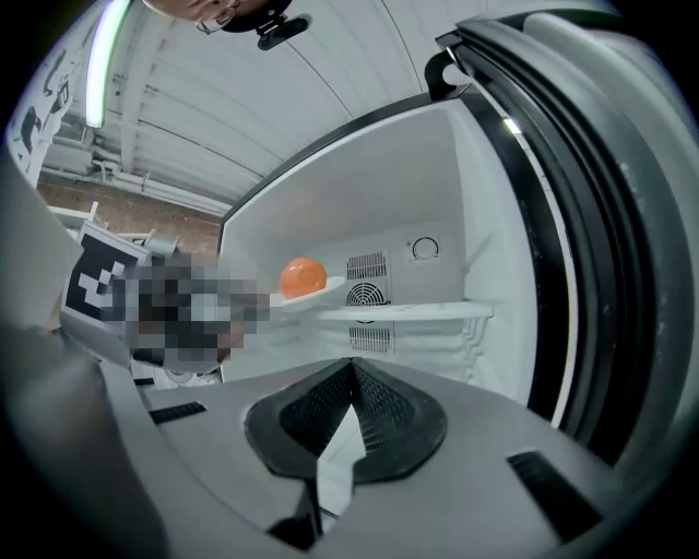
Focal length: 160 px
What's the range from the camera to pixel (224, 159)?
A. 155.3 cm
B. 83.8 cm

A

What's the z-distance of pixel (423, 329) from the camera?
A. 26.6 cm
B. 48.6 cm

A

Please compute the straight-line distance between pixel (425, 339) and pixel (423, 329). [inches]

0.7 in

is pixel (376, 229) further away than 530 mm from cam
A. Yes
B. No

B

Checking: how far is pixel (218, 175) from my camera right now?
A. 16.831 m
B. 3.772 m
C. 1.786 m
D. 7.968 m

C

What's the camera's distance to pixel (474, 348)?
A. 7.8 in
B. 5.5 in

B

